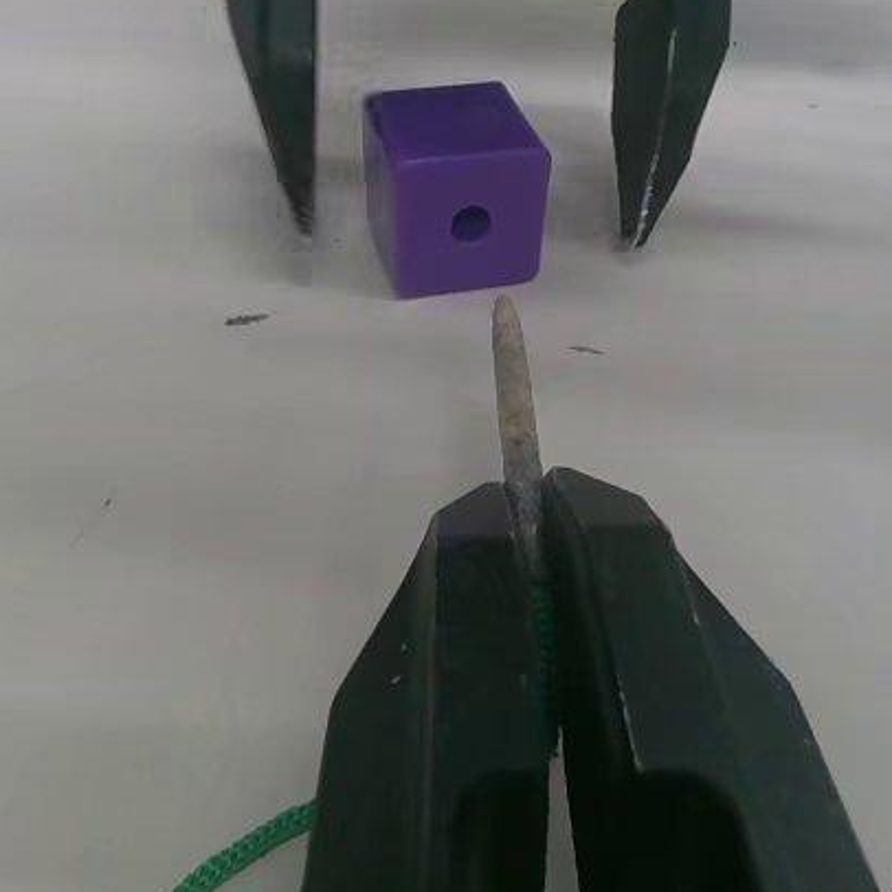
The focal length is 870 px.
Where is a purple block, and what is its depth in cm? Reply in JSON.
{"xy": [460, 185], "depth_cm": 15.3}
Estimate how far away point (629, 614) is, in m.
0.069
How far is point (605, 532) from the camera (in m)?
0.077
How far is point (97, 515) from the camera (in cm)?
12.6
